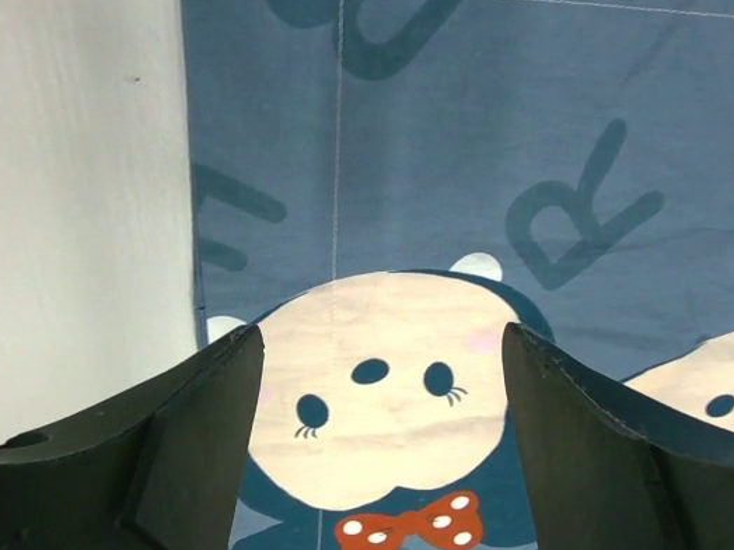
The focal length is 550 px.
[request] In terms of depth, which comes first from the camera: the point at [555, 528] or the mouse placemat seen at [552, 140]?
[reply] The point at [555, 528] is nearer the lens.
[request] Does the gap between the lens and the point at [370, 144] exceed 4 inches?
[reply] Yes.
[request] How far is the point at [673, 188] from where the picture was taken? Roughly is fine.
[reply] It's roughly 8 inches from the lens.
[request] What's the distance to the point at [100, 81] from the camera position? Roughly is fine.
[reply] Roughly 7 inches.
